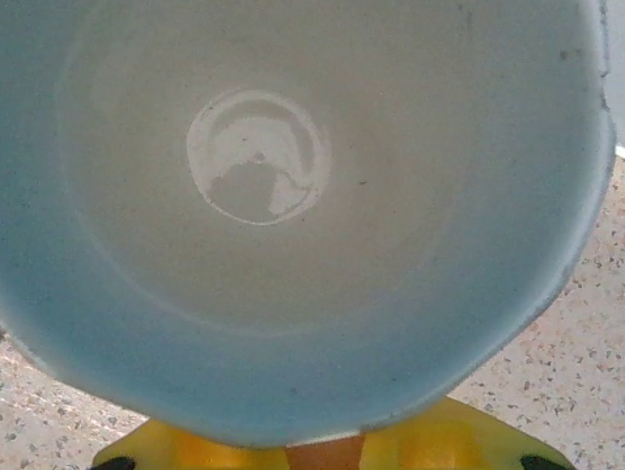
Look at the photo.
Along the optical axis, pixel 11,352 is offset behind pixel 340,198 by 38 mm.
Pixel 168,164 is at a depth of 122 mm.
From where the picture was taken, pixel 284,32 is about 109 mm away.
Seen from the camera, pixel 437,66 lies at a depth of 87 mm.
